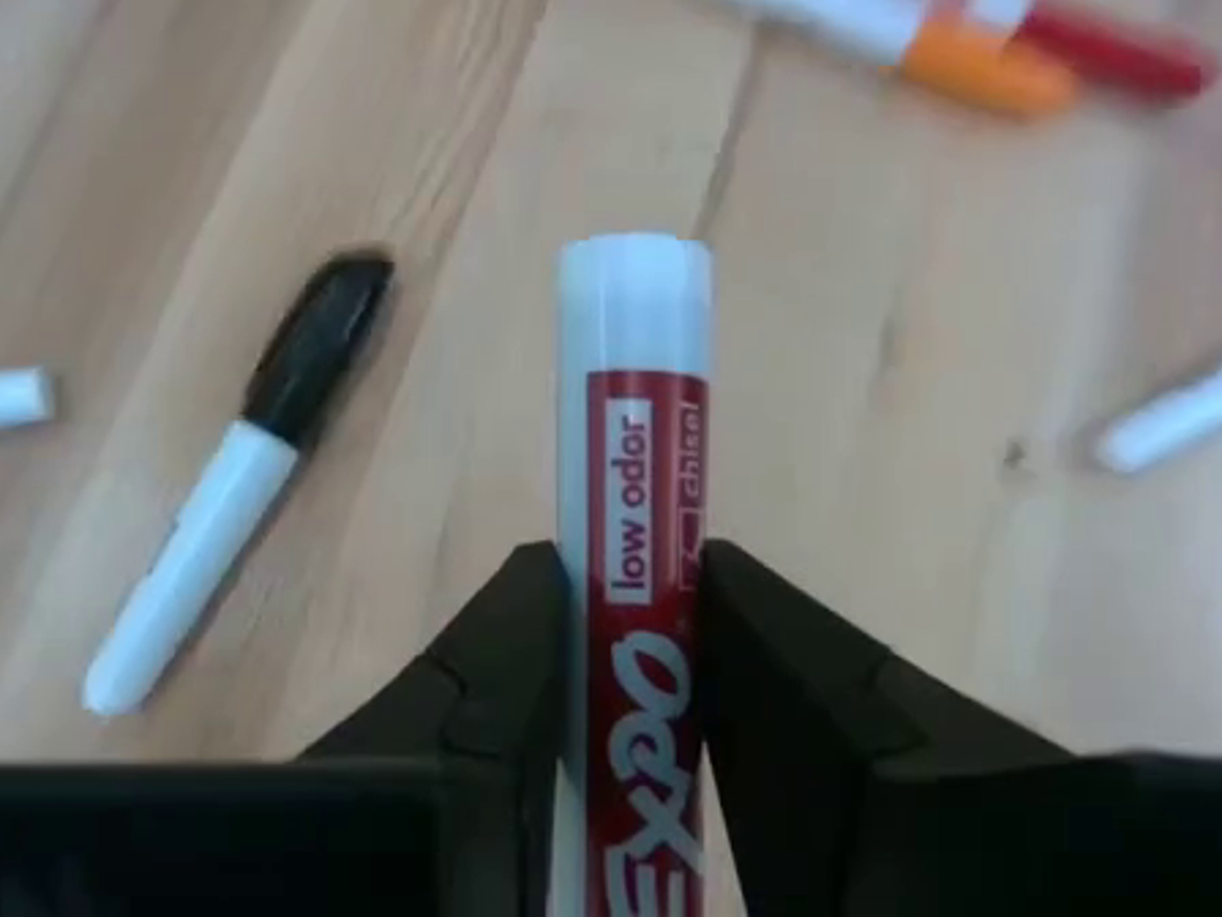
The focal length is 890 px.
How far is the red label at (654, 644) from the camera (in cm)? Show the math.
Actual size ≈ 1.0 cm
Endpoints: (587, 644), (694, 644)
Size in pixels = 694 − 587 = 107 px
Distance = focal length × actual size / size in pixels = 890 × 1.0 / 107 = 8.3 cm
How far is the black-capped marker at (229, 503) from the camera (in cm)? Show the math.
Actual size ≈ 8.8 cm
Endpoints: (113, 713), (370, 251)
Size in pixels = √((370 − 113)² + (713 − 251)²) = 529 px
Distance = focal length × actual size / size in pixels = 890 × 8.8 / 529 = 14.8 cm
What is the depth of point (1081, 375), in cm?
18.4
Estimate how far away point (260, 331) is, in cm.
16.0
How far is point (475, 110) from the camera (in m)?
0.174
